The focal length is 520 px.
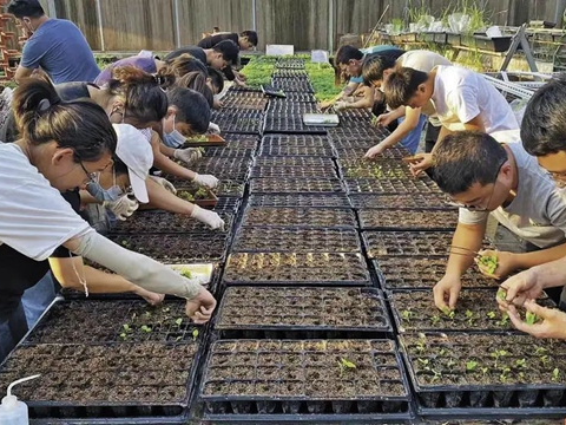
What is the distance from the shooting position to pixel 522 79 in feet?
20.8

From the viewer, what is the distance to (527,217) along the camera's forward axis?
7.64 feet

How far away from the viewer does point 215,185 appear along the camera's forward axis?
3.59 meters

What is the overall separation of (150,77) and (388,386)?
2394mm

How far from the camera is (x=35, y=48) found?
4774mm

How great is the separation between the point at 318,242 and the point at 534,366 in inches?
50.7

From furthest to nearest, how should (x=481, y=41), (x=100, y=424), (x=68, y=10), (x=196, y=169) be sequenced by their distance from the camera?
1. (x=68, y=10)
2. (x=481, y=41)
3. (x=196, y=169)
4. (x=100, y=424)

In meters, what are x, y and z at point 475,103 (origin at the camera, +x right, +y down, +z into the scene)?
(1.30, -0.74, 3.47)

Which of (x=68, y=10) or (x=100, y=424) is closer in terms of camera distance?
(x=100, y=424)

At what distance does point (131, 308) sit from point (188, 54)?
3.64m

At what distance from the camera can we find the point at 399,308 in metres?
2.10

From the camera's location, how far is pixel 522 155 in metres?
2.21

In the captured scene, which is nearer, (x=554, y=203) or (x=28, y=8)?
(x=554, y=203)

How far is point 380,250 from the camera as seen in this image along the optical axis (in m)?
2.64

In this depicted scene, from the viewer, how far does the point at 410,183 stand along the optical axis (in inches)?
146

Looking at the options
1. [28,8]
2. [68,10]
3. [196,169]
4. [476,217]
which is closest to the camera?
[476,217]

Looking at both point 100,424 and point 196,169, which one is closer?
point 100,424

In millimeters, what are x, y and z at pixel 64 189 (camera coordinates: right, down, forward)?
(-758, -80, 1814)

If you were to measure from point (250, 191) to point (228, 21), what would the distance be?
10786 mm

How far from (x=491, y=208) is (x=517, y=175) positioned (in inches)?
7.7

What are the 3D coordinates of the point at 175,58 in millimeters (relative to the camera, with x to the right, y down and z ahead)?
(-1095, -1564, 5289)

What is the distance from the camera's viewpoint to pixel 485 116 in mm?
3591

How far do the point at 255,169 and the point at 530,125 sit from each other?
275 centimetres
